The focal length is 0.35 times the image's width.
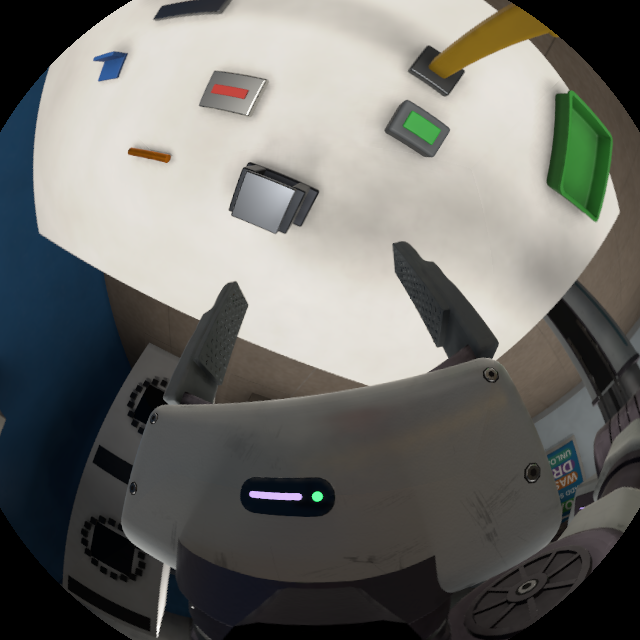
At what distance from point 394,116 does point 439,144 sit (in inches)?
2.05

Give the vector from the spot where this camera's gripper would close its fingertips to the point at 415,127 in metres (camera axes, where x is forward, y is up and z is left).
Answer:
(-0.002, 0.152, -0.093)

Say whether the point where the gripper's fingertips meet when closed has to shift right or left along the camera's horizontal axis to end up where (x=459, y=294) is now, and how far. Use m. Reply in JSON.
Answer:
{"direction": "right", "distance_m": 0.060}

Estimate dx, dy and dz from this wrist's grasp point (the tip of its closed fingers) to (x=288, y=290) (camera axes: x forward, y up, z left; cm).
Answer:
(17.6, 1.3, 4.2)

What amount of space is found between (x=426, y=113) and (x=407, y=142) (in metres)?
0.04

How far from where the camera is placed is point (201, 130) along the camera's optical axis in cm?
17.0

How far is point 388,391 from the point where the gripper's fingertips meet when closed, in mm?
109

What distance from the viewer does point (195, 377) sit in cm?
9.0

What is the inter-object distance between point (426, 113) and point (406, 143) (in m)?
0.04

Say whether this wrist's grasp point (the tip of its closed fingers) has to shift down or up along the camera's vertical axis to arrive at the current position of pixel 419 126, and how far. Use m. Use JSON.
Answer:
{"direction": "up", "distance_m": 0.153}

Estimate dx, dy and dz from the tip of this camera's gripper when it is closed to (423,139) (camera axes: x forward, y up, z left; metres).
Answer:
(0.006, 0.144, -0.103)

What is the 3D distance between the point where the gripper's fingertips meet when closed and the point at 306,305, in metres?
0.19

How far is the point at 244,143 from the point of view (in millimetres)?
187

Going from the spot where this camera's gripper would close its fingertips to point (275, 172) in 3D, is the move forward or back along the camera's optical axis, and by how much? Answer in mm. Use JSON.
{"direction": "forward", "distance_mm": 61}

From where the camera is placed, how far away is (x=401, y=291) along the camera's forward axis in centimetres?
30.4

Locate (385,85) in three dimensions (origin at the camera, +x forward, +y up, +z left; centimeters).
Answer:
(13.2, 24.3, -6.8)

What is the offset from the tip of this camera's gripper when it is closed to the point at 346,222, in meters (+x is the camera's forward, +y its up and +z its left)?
(0.104, 0.086, -0.035)

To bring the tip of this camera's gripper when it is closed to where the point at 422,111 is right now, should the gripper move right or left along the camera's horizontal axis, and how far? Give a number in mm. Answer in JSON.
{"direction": "right", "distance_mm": 101}

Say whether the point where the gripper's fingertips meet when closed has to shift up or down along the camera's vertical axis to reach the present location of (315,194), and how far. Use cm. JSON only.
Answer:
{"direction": "up", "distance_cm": 10.8}

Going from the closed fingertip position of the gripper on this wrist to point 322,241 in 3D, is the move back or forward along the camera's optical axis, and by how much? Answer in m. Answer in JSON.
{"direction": "forward", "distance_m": 0.123}
